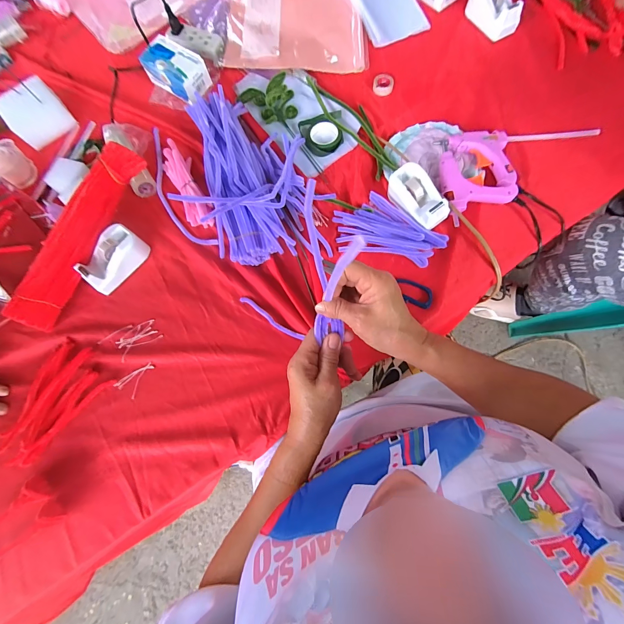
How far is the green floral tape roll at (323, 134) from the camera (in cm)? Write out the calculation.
Opposite edges: (298, 129), (341, 114)
Physical size ≈ 7.7 cm
Size in pixels = √((341 - 298)² + (129 - 114)²) = 46 px
Focal length ≈ 290 px
Distance from the camera = focal length × physical size / size in pixels = 290 × 7.7 / 46 = 48.5 cm
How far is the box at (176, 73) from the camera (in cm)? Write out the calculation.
Opposite edges: (143, 51), (209, 89)
Physical size ≈ 13.7 cm
Size in pixels = √((209 - 143)² + (89 - 51)²) = 76 px
Distance from the camera = focal length × physical size / size in pixels = 290 × 13.7 / 76 = 52.3 cm
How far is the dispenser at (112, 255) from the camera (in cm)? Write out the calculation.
Opposite edges: (135, 234), (89, 285)
Physical size ≈ 10.5 cm
Size in pixels = √((135 - 89)² + (285 - 234)²) = 69 px
Distance from the camera = focal length × physical size / size in pixels = 290 × 10.5 / 69 = 44.1 cm
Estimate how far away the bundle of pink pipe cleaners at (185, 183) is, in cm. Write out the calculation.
Opposite edges: (168, 138), (204, 228)
Physical size ≈ 15.9 cm
Size in pixels = √((204 - 168)² + (228 - 138)²) = 97 px
Distance from the camera = focal length × physical size / size in pixels = 290 × 15.9 / 97 = 47.5 cm
